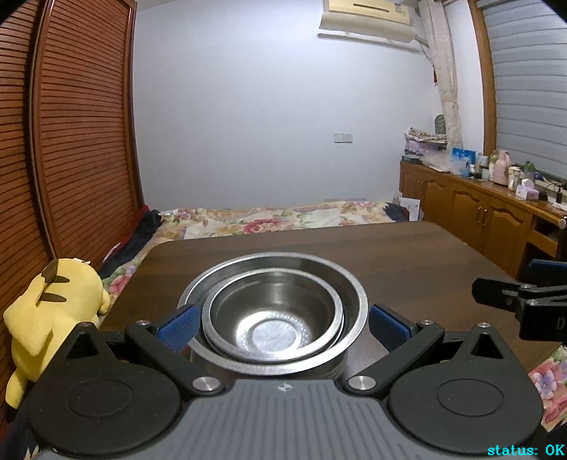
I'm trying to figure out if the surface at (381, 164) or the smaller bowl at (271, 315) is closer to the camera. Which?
The smaller bowl at (271, 315)
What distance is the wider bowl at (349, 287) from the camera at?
Approximately 9.7 inches
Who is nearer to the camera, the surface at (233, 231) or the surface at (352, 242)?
The surface at (352, 242)
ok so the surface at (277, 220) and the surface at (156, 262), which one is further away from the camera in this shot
The surface at (277, 220)
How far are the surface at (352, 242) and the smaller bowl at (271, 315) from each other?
Approximately 11.0 inches
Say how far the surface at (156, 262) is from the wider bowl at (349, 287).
Approximately 14.7 inches
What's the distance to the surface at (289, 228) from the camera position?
Approximately 51.6 inches
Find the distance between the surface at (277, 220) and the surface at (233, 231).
Approximately 10.3 inches
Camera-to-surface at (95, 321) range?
Approximately 22.2 inches
